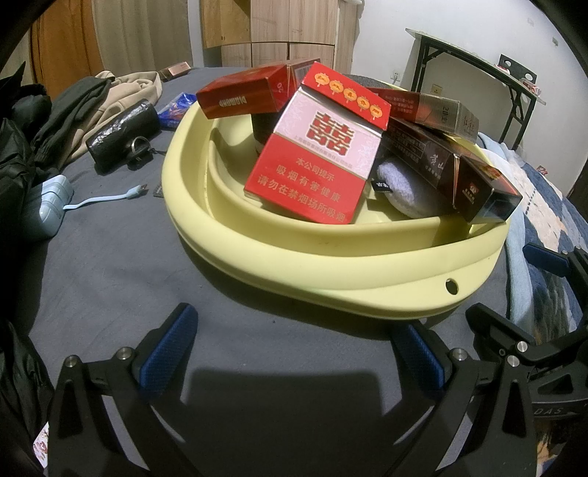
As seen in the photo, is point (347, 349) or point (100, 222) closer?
point (347, 349)

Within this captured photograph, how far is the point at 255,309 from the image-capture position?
0.348ft

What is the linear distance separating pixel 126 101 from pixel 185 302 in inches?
11.68

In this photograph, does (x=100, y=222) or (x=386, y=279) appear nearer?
(x=386, y=279)

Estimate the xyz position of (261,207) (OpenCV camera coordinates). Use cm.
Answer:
(-1.4, -1.7, 10.5)

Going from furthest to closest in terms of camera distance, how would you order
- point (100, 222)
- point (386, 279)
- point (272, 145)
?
point (100, 222)
point (272, 145)
point (386, 279)

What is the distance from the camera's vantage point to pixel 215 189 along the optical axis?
0.115 m

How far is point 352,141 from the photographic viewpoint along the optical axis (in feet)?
0.355

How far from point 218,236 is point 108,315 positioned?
9.5 cm

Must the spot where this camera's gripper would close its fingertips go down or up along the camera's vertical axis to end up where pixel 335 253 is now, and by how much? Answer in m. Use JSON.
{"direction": "up", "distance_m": 0.030}

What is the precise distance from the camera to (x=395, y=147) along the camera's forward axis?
0.124 m

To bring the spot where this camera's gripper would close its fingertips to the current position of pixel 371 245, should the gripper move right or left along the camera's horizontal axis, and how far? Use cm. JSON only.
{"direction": "right", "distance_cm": 3.7}

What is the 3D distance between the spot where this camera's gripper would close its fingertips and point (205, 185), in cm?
9.0

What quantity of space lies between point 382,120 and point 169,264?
0.151 meters

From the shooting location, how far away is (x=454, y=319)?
10.0cm

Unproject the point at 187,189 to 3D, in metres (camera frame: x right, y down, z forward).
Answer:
(-0.054, -0.028, 0.104)

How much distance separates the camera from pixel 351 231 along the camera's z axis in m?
0.095

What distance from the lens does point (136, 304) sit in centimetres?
10.3

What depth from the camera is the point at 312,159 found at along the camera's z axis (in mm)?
105

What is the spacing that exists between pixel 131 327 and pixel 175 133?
0.132 meters

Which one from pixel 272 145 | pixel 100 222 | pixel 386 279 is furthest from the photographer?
pixel 100 222

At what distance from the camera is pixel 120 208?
0.143 metres

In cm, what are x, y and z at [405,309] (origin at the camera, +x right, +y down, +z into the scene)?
(4.3, 2.5, 7.4)

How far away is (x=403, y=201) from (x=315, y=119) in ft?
0.231

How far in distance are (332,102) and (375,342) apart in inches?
5.02

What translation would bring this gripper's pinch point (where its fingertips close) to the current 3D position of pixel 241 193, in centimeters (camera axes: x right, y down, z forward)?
(-3.2, -6.7, 0.8)
